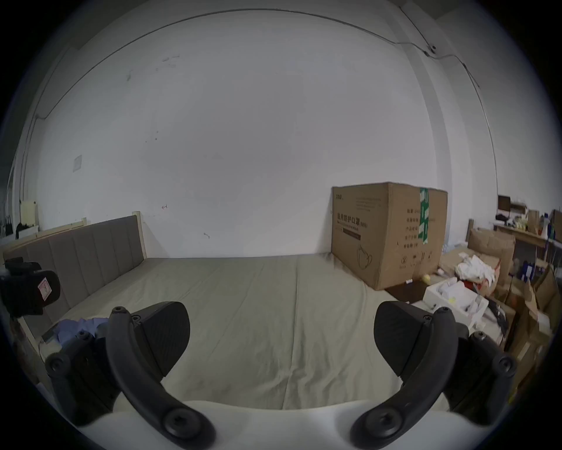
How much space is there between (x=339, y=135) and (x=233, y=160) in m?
0.787

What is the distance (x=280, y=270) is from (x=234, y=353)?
23.04 inches

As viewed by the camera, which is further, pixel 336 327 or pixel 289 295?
pixel 289 295

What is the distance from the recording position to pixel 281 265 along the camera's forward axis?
3.254 ft

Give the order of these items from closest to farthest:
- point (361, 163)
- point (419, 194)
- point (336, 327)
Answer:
point (336, 327), point (419, 194), point (361, 163)

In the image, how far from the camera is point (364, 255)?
2.546ft

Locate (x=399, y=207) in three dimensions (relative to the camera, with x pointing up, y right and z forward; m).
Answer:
(0.075, 0.509, 0.597)

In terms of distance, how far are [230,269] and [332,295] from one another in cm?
58.3

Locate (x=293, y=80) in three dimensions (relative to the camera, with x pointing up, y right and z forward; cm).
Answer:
(110.4, 9.3, 95.6)

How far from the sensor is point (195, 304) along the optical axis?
0.572m

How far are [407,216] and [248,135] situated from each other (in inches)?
41.59

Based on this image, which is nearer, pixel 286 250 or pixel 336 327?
pixel 336 327

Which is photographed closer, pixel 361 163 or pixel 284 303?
pixel 284 303

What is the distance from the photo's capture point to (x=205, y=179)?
103.9cm

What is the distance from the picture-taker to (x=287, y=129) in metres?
1.034

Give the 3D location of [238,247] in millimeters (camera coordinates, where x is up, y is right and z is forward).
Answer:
(-158, -298, 1143)

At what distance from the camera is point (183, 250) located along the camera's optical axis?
1.098 metres

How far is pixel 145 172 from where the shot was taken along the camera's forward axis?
3.163 ft

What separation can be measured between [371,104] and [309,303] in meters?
1.535

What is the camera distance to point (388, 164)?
1.145m

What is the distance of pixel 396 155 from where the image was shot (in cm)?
113.5

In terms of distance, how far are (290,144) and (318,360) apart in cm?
116.3

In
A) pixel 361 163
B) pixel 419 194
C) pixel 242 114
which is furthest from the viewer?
pixel 361 163
